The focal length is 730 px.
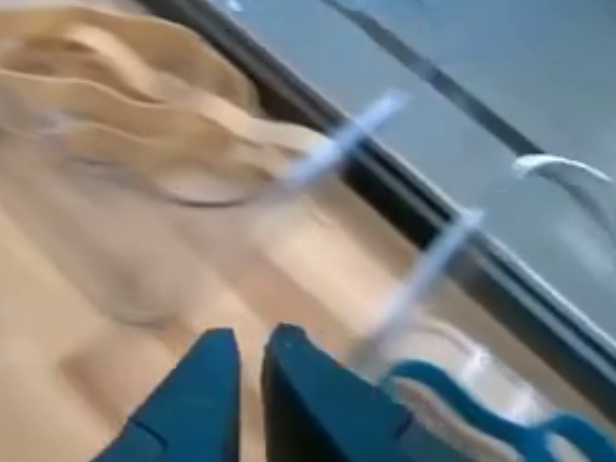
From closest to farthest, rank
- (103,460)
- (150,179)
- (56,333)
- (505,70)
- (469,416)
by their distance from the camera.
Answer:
(103,460)
(56,333)
(469,416)
(150,179)
(505,70)

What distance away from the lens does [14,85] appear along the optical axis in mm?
318

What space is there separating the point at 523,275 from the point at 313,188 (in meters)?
0.11

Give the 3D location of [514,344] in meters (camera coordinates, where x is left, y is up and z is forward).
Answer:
(-0.097, -0.055, 0.369)

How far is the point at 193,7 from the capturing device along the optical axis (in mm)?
408

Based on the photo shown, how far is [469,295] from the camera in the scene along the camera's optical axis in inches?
14.89

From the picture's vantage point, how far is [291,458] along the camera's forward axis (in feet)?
0.28

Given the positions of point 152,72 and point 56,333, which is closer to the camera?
point 56,333

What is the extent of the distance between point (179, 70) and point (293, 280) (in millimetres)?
122

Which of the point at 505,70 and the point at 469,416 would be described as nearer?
the point at 469,416

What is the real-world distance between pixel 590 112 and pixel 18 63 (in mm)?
1970

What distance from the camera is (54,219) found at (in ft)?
1.03

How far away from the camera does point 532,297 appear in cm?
37.7

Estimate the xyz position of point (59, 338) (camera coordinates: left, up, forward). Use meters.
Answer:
(0.102, -0.044, 0.285)

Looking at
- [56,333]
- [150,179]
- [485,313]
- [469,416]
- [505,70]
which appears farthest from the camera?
[505,70]

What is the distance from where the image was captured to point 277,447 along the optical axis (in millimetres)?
90

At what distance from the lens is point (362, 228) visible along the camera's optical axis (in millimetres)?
378

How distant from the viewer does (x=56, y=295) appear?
29.5 centimetres

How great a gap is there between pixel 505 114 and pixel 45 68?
174.1 cm

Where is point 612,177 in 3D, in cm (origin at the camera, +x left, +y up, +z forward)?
(-75.0, 13.4, 195.6)

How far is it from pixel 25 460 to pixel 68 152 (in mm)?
145

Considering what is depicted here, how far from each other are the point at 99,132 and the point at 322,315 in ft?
0.45

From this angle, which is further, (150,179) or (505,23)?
(505,23)
